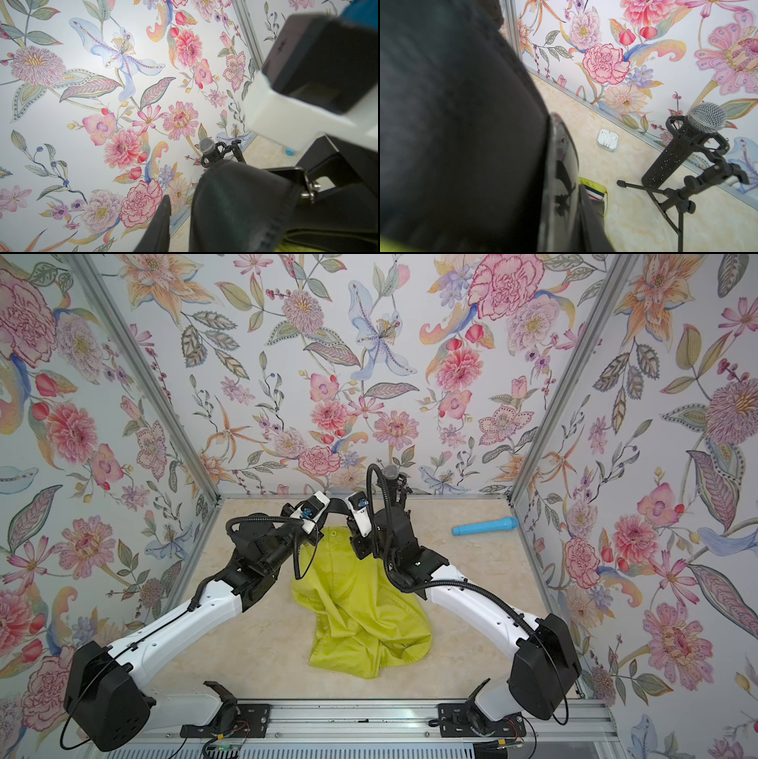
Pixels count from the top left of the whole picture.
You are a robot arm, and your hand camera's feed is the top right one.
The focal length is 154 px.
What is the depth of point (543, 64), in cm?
68.1
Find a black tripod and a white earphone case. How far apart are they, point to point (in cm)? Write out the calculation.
Black tripod: pixel (692, 185), depth ~ 24.8 cm
White earphone case: pixel (607, 140), depth ~ 46.6 cm
Offset in the image plane ~ 8.1 cm
Depth offset = 46.6 - 24.8 = 21.8 cm
Straight-line distance = sqrt(offset in the image plane**2 + depth offset**2) = sqrt(8.1**2 + 21.8**2) = 23.3 cm
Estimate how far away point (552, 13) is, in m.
0.528
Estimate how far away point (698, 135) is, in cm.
26.9
